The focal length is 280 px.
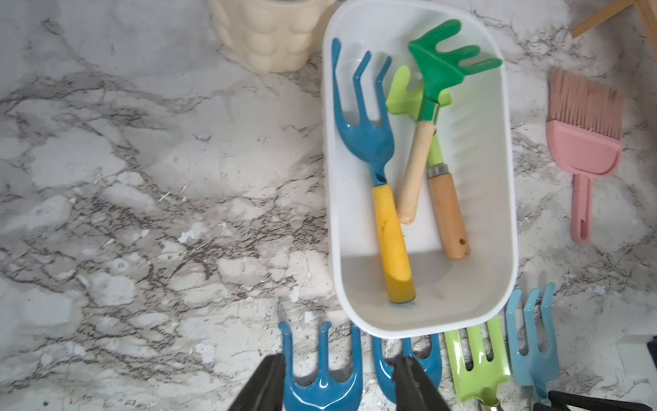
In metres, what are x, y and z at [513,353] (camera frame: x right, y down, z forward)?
(0.206, 0.153, 0.295)

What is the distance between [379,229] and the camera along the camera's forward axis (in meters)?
0.25

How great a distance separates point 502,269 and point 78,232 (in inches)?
13.39

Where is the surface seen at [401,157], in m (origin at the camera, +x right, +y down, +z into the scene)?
(0.075, -0.045, 0.281)

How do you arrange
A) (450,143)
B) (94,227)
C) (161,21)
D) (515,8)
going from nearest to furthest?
(94,227) → (161,21) → (450,143) → (515,8)

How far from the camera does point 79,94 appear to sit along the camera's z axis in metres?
0.22

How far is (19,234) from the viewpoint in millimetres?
205

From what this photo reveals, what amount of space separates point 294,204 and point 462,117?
189mm

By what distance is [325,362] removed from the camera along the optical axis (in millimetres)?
245

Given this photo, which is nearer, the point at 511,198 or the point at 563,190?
the point at 511,198

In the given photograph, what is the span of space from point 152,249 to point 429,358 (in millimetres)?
268

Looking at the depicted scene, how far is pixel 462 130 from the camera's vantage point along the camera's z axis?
0.930 ft

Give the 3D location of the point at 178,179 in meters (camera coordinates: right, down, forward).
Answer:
(-0.122, -0.019, 0.231)

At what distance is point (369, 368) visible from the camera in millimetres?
262

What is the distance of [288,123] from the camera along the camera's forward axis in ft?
0.84

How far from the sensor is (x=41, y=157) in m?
0.21

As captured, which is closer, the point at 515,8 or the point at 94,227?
the point at 94,227

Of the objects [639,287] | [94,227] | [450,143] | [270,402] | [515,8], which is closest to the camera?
[270,402]

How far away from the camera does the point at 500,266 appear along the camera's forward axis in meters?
0.24

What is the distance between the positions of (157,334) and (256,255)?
9.2cm

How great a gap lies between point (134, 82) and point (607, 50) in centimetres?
56.8

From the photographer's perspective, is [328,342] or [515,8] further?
[515,8]

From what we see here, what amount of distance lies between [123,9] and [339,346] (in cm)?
32.2
